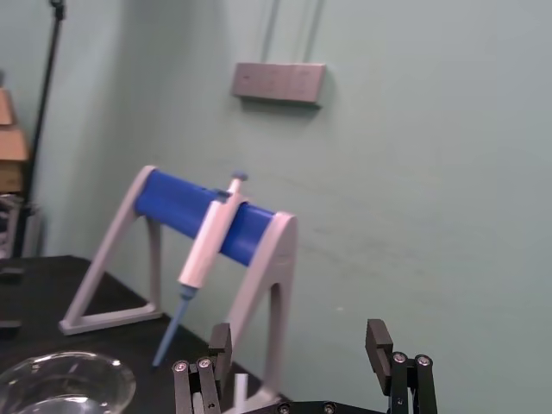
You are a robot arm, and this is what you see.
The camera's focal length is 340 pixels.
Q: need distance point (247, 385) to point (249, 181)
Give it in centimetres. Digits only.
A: 52.3
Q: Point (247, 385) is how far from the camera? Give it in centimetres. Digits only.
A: 50.8
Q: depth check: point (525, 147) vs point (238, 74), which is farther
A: point (238, 74)
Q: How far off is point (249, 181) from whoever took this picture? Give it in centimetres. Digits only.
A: 90.3
